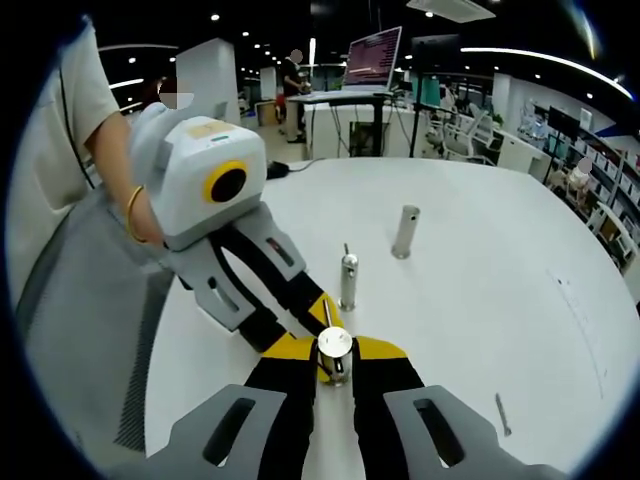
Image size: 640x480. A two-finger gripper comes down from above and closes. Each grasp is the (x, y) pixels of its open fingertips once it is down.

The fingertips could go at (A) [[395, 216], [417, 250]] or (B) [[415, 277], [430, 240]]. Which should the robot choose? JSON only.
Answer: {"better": "A", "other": "misses"}

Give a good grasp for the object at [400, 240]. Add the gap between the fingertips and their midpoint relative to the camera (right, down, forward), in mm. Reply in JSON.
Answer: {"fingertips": [[389, 227], [422, 236]], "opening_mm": 41, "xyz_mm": [87, -15, 233]}

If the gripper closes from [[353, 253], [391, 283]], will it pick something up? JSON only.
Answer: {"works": false, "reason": "misses"}

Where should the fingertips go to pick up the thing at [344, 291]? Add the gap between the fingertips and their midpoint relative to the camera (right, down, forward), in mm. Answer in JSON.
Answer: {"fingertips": [[337, 274], [361, 294]], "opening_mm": 29, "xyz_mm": [16, 34, 180]}

